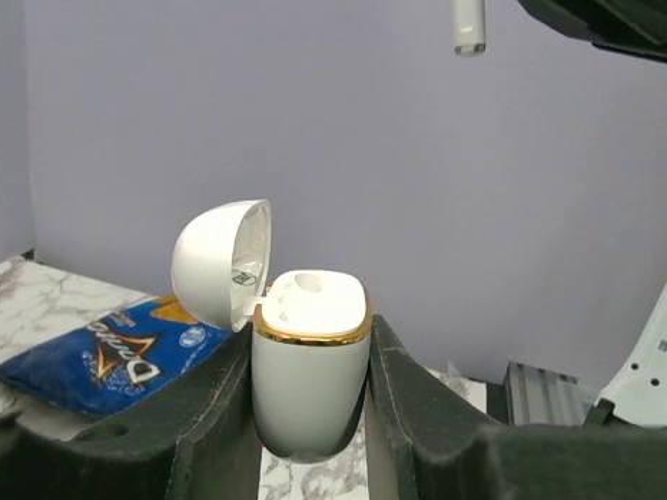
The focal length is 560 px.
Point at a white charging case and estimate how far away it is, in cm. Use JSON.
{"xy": [314, 317], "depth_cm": 10.6}
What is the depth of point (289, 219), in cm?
76.3
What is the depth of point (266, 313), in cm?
10.5
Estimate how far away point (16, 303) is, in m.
0.723
